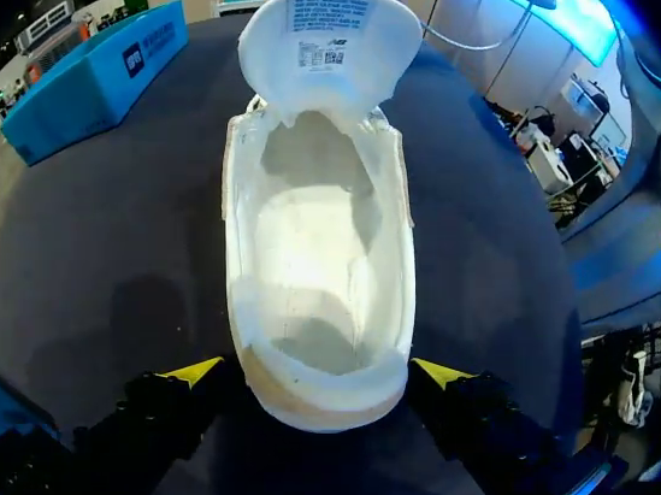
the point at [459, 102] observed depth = 14.1 in
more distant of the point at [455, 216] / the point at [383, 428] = the point at [455, 216]
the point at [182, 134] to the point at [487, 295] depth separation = 1.5 in
